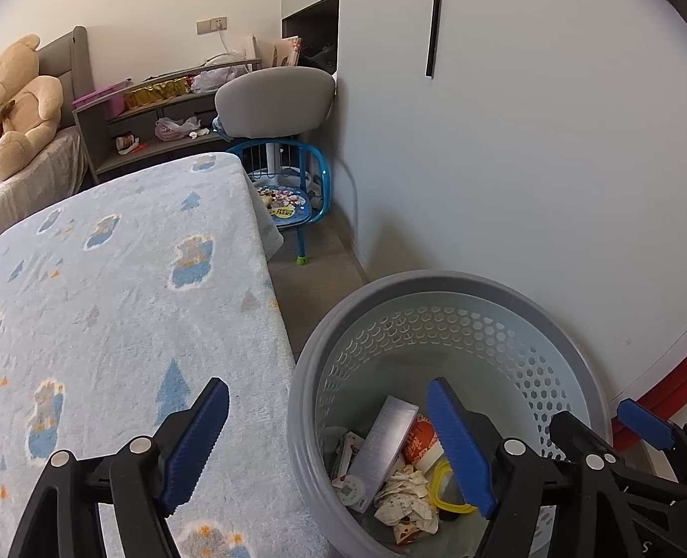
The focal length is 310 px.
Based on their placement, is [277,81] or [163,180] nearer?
[163,180]

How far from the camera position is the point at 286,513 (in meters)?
0.142

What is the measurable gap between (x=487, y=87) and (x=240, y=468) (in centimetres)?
50.0

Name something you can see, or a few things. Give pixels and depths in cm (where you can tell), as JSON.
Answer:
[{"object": "grey perforated basket", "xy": [450, 289], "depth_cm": 27.7}, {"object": "pale blue patterned blanket", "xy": [102, 294], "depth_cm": 26.1}, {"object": "teddy bear", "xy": [12, 105]}]

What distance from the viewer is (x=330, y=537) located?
116 millimetres

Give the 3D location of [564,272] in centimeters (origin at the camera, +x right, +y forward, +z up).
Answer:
(25.7, 29.2, 1.5)

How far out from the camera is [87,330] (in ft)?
0.739

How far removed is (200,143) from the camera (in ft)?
3.543

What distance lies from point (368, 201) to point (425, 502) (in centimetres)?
71.2

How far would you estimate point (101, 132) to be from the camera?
0.965 metres

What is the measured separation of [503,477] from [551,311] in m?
0.335

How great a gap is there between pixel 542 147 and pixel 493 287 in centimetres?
19.0

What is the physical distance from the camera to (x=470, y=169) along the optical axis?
41.8cm

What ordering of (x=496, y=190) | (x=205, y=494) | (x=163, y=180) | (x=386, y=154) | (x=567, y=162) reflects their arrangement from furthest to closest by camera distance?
1. (x=386, y=154)
2. (x=163, y=180)
3. (x=496, y=190)
4. (x=567, y=162)
5. (x=205, y=494)

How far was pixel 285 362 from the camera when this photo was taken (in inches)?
8.74

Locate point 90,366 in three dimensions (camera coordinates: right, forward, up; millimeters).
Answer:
(-227, 198, -72)

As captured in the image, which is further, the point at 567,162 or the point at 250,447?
the point at 567,162

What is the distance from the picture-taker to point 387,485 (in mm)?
305
